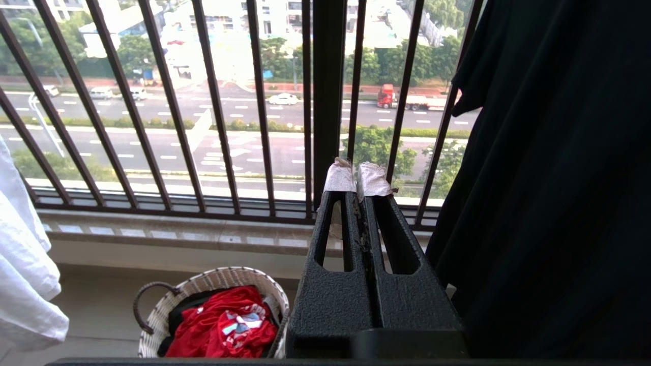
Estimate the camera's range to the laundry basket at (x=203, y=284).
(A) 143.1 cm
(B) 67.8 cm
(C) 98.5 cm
(C)
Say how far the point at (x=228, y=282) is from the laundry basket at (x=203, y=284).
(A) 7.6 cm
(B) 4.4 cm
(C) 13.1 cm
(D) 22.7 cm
(A)
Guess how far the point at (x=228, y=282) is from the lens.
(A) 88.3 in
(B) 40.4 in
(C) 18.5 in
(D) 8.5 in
(B)
